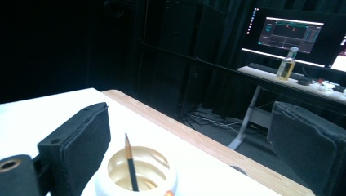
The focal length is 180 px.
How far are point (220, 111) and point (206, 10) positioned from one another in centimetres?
118.3

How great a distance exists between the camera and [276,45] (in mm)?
1377

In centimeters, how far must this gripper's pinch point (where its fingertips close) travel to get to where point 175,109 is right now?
162.3

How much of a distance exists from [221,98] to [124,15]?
1392 mm

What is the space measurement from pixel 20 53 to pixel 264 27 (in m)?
1.65

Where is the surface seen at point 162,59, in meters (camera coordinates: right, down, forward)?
(-0.089, -0.347, 1.597)

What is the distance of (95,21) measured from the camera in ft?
4.06

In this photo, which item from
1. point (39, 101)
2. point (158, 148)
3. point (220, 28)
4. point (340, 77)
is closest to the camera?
point (158, 148)

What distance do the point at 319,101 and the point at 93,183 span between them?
3.529ft

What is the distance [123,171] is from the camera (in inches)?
9.70

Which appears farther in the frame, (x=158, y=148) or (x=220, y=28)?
(x=220, y=28)

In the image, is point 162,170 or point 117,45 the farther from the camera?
point 117,45

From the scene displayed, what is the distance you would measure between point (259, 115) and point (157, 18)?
123.3cm

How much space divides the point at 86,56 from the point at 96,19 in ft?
0.88

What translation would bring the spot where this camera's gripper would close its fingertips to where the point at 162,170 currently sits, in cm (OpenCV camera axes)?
(-2.5, 10.1, 15.0)

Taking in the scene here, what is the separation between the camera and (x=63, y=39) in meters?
1.12

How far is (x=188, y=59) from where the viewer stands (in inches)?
47.83

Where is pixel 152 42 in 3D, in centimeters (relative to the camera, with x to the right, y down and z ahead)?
(-17.7, -47.5, 153.3)

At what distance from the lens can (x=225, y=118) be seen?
2177 millimetres

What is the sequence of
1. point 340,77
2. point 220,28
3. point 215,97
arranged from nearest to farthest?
point 340,77 < point 220,28 < point 215,97

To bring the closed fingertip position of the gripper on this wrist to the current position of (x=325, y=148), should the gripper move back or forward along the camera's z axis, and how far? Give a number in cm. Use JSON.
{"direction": "back", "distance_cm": 5.2}

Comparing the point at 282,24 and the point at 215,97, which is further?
the point at 215,97

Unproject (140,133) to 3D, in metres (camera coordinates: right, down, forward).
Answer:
(-0.081, 0.091, 0.452)

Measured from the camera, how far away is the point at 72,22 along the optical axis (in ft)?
3.70

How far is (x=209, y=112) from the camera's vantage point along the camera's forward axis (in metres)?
2.26

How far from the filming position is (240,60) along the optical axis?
1918 mm

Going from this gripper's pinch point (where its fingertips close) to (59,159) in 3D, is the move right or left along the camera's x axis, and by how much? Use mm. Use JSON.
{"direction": "left", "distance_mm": 44}
